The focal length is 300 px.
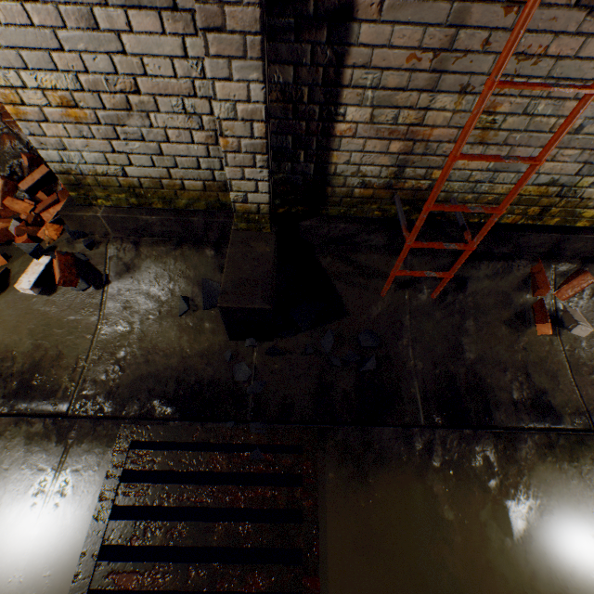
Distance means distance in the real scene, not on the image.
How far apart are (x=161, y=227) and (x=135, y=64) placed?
1.11 metres

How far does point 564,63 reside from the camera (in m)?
1.52

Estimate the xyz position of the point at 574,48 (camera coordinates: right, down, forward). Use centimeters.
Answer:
(138, -123, 147)

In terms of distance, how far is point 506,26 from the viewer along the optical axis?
1.40 metres

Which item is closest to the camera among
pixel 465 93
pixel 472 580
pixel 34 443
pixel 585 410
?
pixel 465 93

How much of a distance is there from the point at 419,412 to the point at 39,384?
110 inches

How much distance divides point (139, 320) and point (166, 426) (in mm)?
854

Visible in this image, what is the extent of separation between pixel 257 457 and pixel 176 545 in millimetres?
663

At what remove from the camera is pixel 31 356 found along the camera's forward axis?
226cm

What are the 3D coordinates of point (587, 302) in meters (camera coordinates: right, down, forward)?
(2.48, 0.04, 2.54)

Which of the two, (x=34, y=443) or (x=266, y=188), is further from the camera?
(x=34, y=443)

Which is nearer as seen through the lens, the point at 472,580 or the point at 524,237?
the point at 472,580

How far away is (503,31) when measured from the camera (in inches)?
55.8

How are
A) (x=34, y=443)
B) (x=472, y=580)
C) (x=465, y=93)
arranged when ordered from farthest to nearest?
(x=34, y=443)
(x=472, y=580)
(x=465, y=93)

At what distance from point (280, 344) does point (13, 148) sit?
3290 mm

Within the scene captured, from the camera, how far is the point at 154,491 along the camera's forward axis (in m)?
1.93

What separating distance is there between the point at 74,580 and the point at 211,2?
298 centimetres

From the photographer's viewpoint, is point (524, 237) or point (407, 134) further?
point (524, 237)

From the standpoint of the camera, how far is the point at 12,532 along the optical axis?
1820 millimetres

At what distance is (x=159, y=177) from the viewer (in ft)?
7.04

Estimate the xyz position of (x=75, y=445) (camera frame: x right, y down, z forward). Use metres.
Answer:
(-1.55, 1.04, 2.09)

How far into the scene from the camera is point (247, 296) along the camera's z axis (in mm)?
1964

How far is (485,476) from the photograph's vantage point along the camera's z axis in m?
2.08
